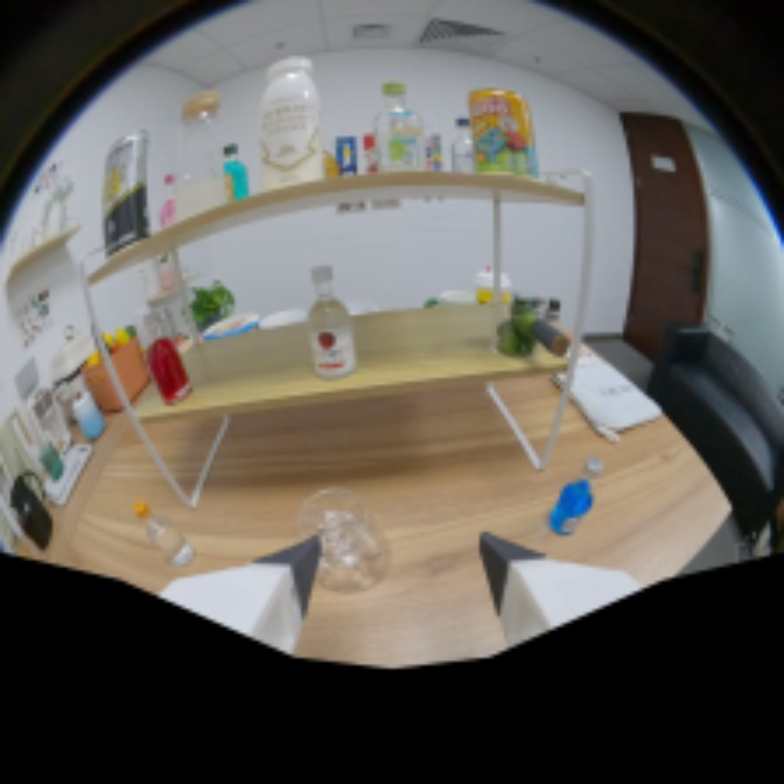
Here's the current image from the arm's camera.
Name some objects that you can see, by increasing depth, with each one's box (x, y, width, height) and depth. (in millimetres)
1. clear glass bowl: [298, 486, 94, 106], 231 mm
2. small bottle with orange cap: [133, 500, 59, 67], 232 mm
3. red bottle: [144, 312, 48, 94], 245 mm
4. blue bottle: [224, 144, 24, 56], 245 mm
5. blue bottle: [550, 458, 52, 78], 251 mm
6. white bottle: [452, 119, 24, 53], 252 mm
7. white bottle: [308, 266, 49, 112], 257 mm
8. two-tier wooden shelf: [80, 172, 512, 336], 319 mm
9. white notebook: [570, 357, 92, 84], 446 mm
10. white bottle: [136, 259, 25, 42], 1008 mm

